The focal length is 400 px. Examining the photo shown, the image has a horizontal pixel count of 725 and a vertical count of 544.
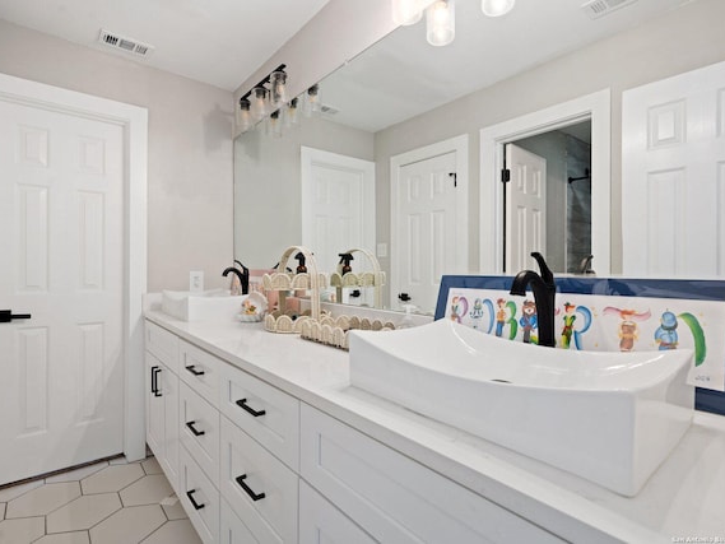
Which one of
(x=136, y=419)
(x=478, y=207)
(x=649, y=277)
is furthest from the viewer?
(x=136, y=419)

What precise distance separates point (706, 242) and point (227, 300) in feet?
6.14

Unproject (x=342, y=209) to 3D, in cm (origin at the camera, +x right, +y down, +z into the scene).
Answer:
(-9, -28, 179)

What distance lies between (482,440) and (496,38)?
1.16 meters

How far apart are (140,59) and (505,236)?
2.30 meters

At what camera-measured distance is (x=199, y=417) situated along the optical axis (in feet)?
4.94

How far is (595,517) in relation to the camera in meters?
0.42

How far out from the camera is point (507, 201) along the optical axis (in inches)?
46.5

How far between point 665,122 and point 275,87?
1.87 metres

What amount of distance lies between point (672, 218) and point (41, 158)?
8.89 ft

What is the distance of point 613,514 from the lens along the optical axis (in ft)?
1.41

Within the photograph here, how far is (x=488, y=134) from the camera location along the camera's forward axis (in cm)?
123

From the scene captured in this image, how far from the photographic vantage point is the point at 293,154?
2.11 metres

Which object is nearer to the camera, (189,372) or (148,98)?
(189,372)

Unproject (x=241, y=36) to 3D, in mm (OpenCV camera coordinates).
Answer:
(-623, -1218, 2082)

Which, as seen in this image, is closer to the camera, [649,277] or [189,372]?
[649,277]

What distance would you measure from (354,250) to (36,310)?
1.74 metres

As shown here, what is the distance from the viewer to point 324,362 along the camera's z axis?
1146mm

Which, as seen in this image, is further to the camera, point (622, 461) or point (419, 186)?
point (419, 186)

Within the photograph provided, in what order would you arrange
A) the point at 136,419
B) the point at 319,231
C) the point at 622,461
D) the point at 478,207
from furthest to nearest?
the point at 136,419 > the point at 319,231 > the point at 478,207 > the point at 622,461

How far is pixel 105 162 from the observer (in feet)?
7.58

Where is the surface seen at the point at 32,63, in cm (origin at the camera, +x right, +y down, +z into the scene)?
(-166, -105, 206)

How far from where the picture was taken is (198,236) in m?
2.57
